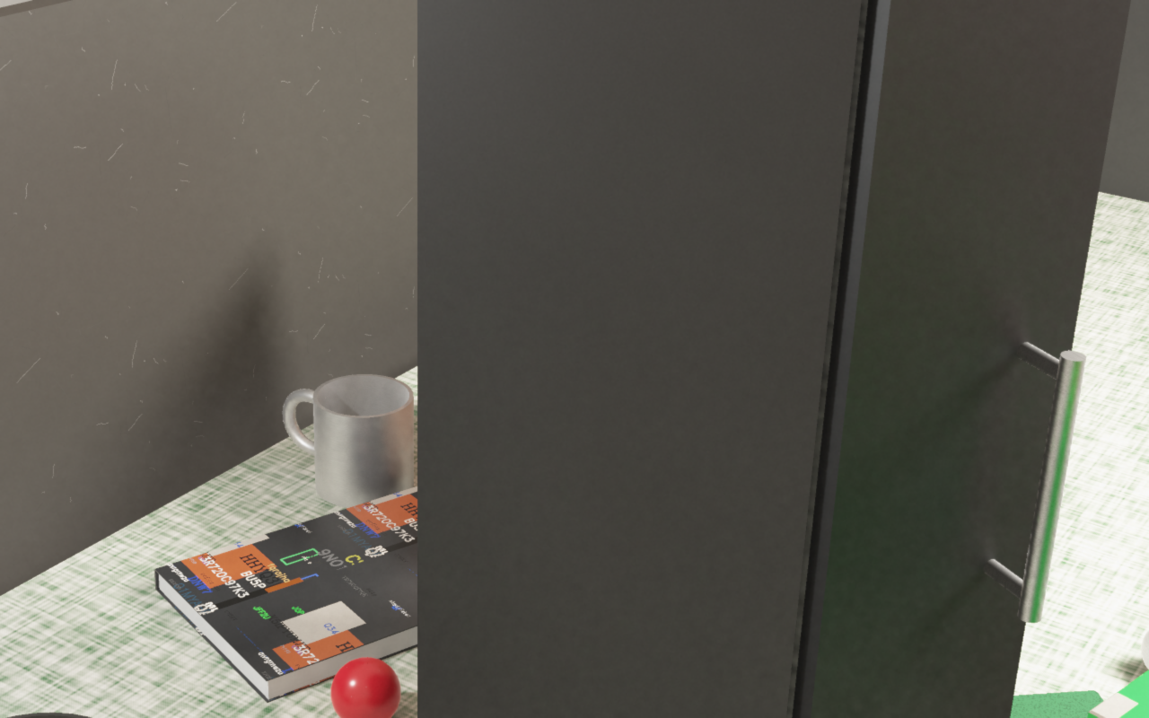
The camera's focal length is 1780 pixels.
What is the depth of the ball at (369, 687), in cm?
105.8
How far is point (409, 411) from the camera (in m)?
1.33
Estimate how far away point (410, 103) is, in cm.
158.6
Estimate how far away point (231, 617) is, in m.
1.16
